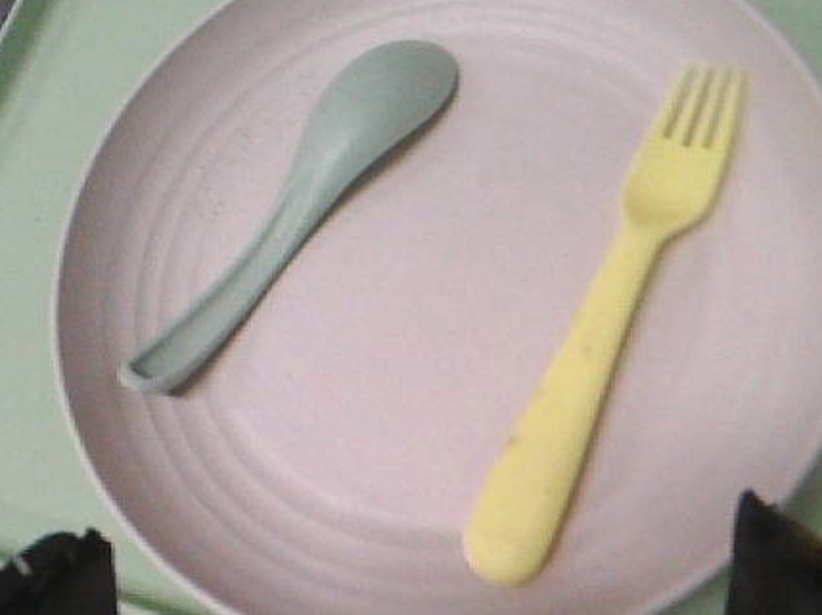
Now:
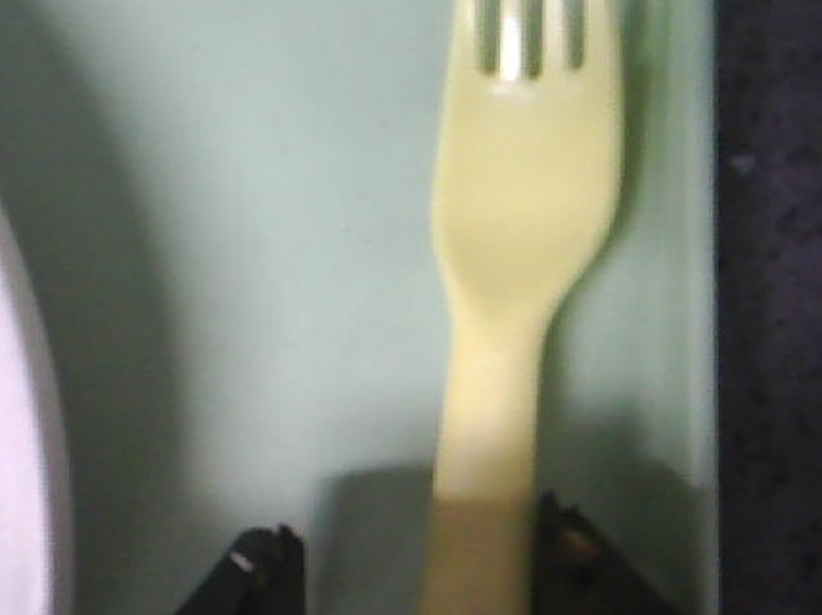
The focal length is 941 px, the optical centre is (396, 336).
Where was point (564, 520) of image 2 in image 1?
on the gripper
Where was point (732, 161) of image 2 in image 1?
out of view
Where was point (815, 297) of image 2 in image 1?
out of view
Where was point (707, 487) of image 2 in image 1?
out of view
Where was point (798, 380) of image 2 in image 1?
out of view
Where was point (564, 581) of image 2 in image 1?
on the gripper
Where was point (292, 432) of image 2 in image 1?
out of view
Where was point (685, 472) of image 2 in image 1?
out of view
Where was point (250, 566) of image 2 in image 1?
on the gripper
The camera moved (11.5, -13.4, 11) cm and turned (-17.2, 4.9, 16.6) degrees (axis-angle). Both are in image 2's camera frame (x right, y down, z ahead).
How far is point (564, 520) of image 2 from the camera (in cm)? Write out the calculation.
Match in image 1: it moves with the camera, so can't triangulate
Estimated depth ≈ 11.3 cm
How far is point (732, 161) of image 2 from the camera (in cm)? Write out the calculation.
Match in image 1: out of view, so can't triangulate
Estimated depth ≈ 12.7 cm
